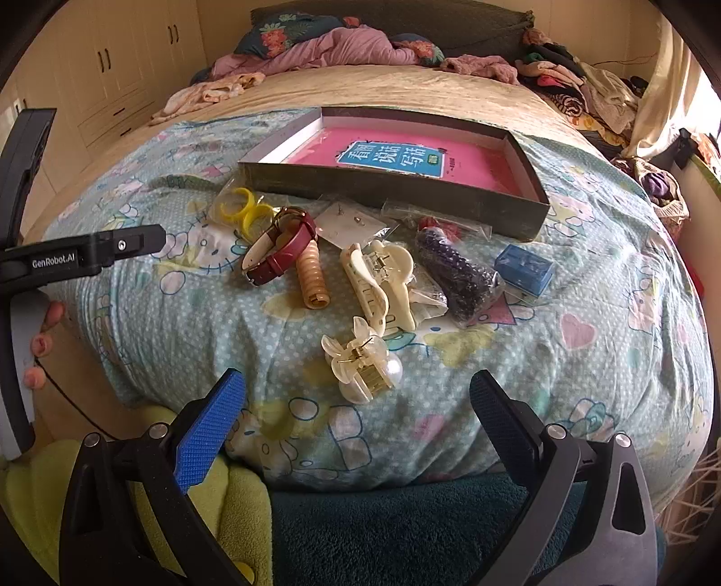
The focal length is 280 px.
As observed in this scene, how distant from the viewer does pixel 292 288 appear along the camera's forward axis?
200 mm

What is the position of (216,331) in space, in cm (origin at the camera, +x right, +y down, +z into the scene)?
(-10.2, 2.6, 18.1)

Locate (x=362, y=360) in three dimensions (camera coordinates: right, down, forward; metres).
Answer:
(0.003, 0.035, 0.146)

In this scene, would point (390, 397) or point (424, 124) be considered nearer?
point (390, 397)

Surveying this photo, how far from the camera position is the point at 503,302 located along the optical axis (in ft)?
0.600

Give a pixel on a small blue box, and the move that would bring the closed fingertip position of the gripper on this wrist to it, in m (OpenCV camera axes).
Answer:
(525, 270), offset (0.119, -0.055, 0.043)

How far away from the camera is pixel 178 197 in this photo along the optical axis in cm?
28.1

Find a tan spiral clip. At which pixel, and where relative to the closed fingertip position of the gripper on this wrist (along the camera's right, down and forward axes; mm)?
[312, 277], offset (-32, -49, 60)

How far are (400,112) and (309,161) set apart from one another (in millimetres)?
174

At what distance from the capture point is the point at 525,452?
62mm

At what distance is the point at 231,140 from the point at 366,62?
125.4 cm

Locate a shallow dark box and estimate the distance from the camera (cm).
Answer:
(405, 189), 21.7 cm

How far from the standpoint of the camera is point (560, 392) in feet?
0.452

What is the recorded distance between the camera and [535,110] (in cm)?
61.8

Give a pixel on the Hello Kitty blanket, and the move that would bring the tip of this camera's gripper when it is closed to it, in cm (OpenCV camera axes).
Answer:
[563, 360], offset (13.9, 0.8, 1.8)

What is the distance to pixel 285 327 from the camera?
0.180m

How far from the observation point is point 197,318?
189 mm

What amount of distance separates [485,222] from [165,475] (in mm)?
260

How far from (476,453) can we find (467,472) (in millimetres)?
16

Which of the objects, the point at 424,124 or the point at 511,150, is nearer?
the point at 511,150

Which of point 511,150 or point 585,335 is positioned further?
point 511,150

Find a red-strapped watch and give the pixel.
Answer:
[282,252]
